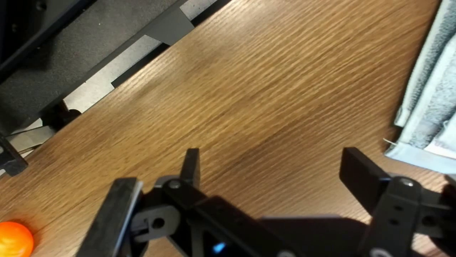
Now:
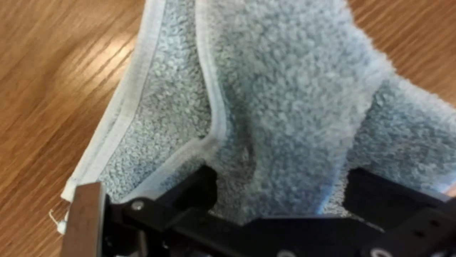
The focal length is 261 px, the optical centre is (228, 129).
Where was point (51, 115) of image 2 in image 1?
[282, 119]
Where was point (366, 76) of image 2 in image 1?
out of view
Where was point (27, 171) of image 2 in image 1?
[250, 153]
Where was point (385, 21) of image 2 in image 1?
out of view
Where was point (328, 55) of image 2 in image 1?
out of view
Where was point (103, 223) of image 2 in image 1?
on the gripper
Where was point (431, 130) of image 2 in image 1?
out of view
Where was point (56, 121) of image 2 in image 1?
[284, 123]
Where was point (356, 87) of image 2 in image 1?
out of view
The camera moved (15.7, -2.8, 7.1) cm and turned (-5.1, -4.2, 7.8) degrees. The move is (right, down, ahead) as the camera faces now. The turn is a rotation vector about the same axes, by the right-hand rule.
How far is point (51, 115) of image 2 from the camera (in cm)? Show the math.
Same point in image 1: (282, 119)
Lens distortion: small
Without the rotation = (282, 119) rotated by (5.1, 4.2, -7.8) degrees = (299, 86)
Disparity in x = 299 - 51 = 248 px
Pixels from centre = 299 - 228 = 71 px
Depth = (focal length * move right - pixels from centre * move ahead) / disparity = (261 * 15.7 - 71 * 7.1) / 248 = (4097.7 - 504.1) / 248 = 3593.6 / 248 = 14.5 cm
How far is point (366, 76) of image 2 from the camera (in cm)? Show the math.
Same point in image 1: out of view, so can't triangulate
Estimated depth ≈ 11.8 cm
